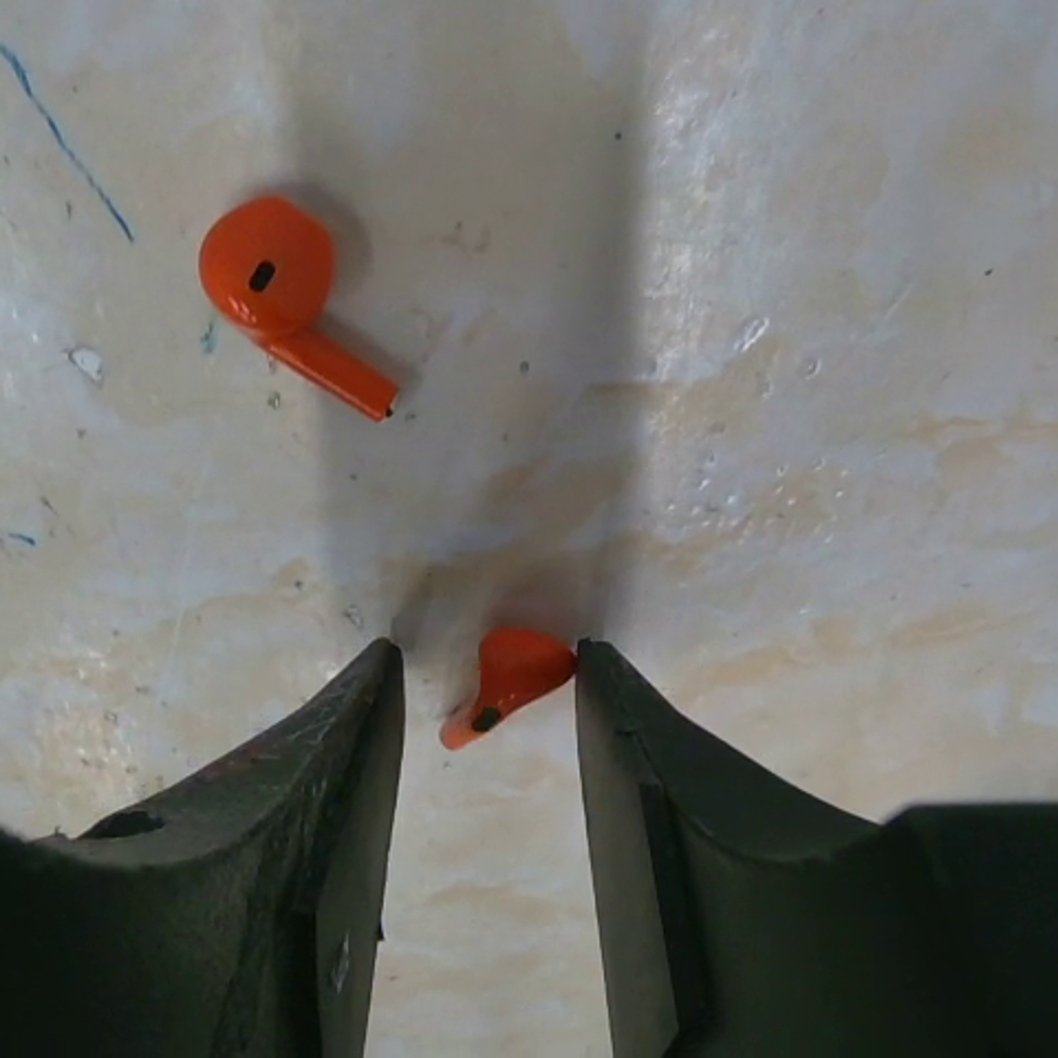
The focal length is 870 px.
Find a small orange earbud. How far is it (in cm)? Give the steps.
Location: (523, 662)
Opposite edges: (479, 652), (515, 710)
Size in pixels = sqrt((515 - 479)^2 + (710 - 652)^2) = 68 px
Physical size: about 1.1 cm
Distance = focal length * physical size / size in pixels = 870 * 1.1 / 68 = 14.1 cm
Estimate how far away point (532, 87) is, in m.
0.10
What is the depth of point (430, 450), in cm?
12.8
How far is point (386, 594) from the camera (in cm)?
14.4
